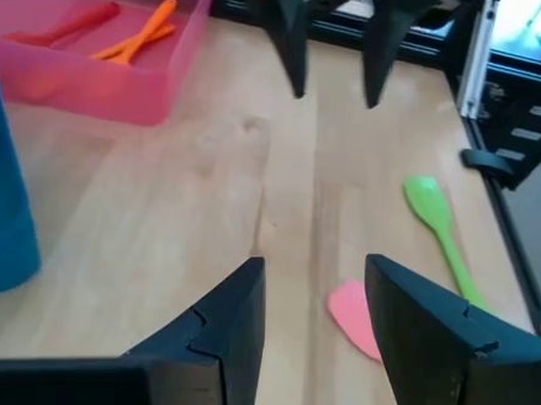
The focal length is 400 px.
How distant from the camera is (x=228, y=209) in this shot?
33.5 centimetres

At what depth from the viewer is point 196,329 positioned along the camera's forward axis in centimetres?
6.6

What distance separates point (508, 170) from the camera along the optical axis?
43.1cm

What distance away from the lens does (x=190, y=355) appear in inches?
2.29

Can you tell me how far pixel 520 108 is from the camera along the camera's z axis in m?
0.592

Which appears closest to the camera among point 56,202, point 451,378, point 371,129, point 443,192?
point 451,378

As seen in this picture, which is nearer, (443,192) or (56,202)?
(56,202)

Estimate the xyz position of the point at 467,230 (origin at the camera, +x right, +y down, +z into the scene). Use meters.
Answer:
(0.185, 0.027, 0.370)

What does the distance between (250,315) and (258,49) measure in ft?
1.616

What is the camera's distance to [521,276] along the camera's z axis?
34.6 centimetres

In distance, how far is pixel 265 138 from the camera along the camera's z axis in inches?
15.87

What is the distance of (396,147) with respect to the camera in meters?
0.434

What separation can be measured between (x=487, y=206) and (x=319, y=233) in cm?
18.9

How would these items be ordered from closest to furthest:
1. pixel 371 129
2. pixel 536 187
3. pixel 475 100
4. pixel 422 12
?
pixel 422 12, pixel 371 129, pixel 475 100, pixel 536 187

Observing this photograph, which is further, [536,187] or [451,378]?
[536,187]

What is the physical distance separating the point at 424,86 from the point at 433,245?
0.909 ft

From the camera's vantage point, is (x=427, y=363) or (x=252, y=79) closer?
(x=427, y=363)

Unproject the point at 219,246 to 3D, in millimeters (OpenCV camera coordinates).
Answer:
(-39, 34, 310)

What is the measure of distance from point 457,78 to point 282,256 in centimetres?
41.9

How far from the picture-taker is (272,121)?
0.423 meters

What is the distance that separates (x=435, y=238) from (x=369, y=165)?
0.098 m

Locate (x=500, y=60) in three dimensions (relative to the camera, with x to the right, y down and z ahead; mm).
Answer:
(348, -214, 592)

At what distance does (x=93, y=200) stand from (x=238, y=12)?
360 millimetres
